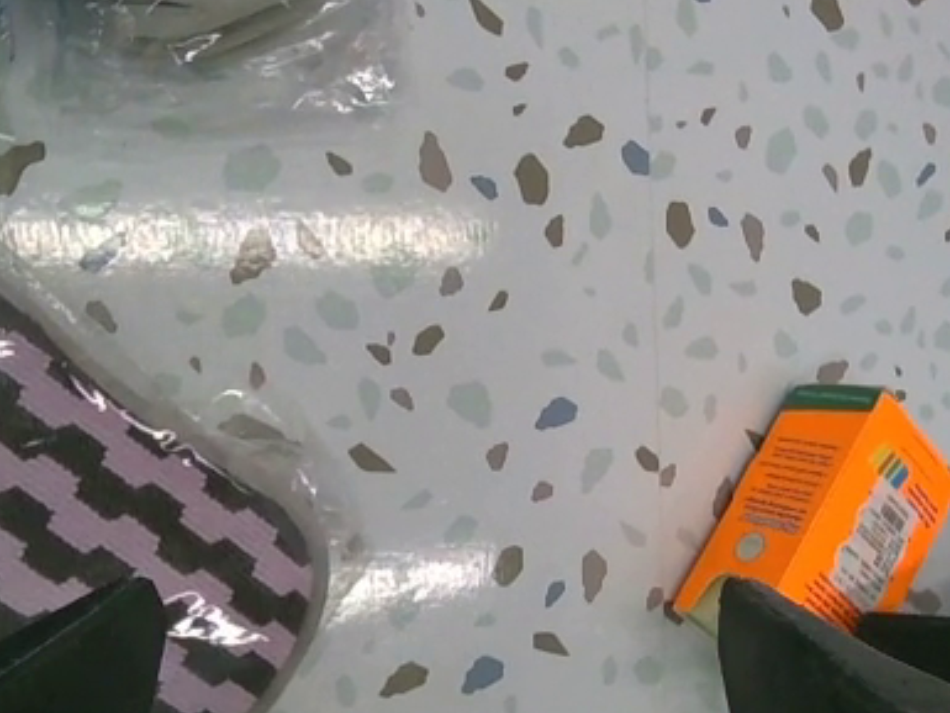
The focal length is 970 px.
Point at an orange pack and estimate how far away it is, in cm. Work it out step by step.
Location: (845, 497)
Edge pixels: (742, 481), (914, 574)
Apparent size = sqrt((914 - 742)^2 + (574 - 481)^2) = 196 px
True size: about 8.1 cm
Depth = focal length * true size / apparent size = 970 * 8.1 / 196 = 40.1 cm
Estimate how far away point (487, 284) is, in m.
0.354
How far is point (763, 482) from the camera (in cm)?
39.9
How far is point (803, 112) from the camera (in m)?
0.424
